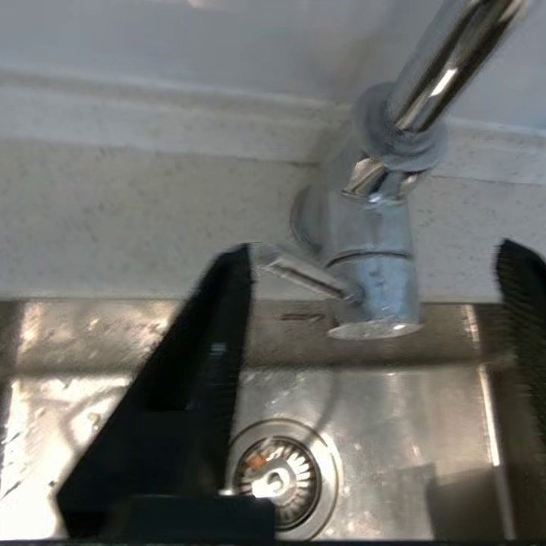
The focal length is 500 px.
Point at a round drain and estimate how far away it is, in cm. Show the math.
Position in the image: (281, 456)
Edges: (245, 429), (328, 517)
Span in pixels = √((328 - 245)² + (517 - 429)²) = 121 px
Real span ≈ 12.1 cm
Distance = focal length × real span / span in pixels = 500 × 12.1 / 121 = 50.0 cm
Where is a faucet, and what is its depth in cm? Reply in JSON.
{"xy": [349, 214], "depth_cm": 26.6}
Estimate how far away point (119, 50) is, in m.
0.24
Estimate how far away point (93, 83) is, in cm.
26.2
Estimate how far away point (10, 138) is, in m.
0.29
